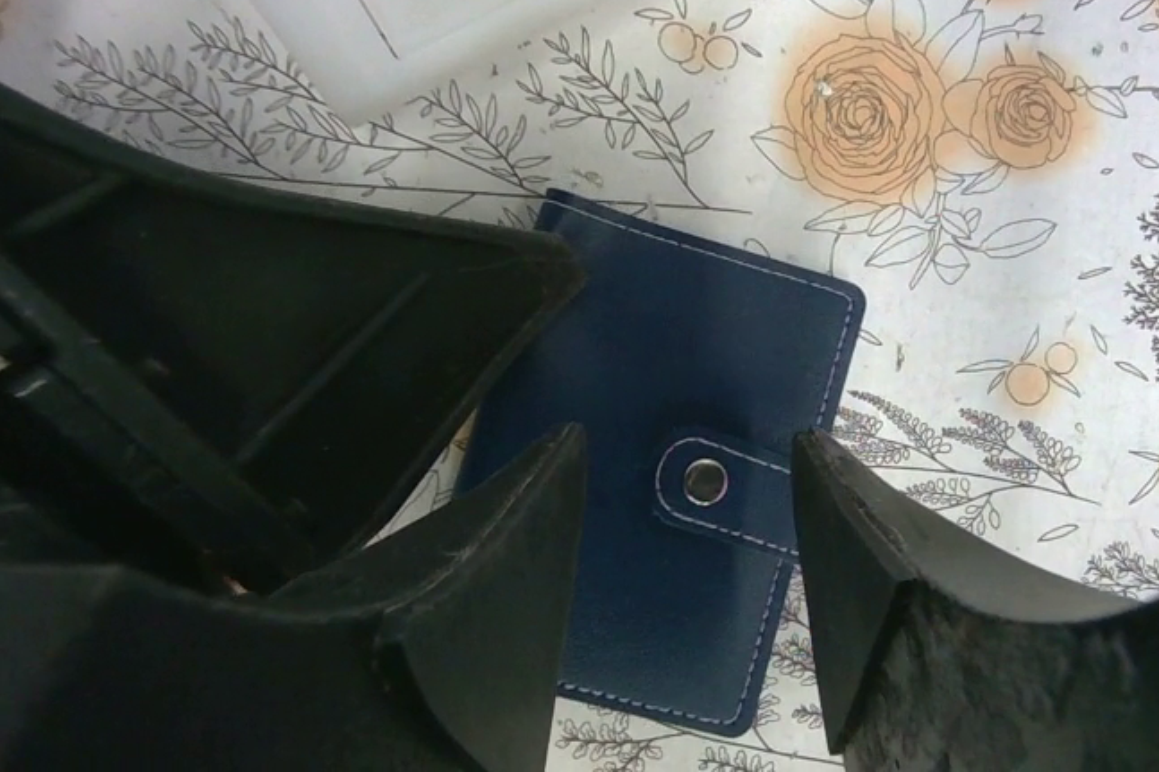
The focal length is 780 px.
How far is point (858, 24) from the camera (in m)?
0.187
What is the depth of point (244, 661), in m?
0.044
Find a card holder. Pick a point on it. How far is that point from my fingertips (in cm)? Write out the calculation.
Where the fingertips would meet: pixel (687, 446), depth ≈ 14.9 cm
Card holder: pixel (692, 355), depth ≈ 17.3 cm
Forward = object depth - fingertip depth = 17.3 - 14.9 = 2.4 cm
Right of the fingertips ≈ 0.1 cm
Down from the fingertips ≈ -1.7 cm
Total distance = √(forward² + right² + down²) = √(2.4² + 0.1² + (-1.7)²) = 2.9 cm
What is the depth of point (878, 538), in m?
0.090
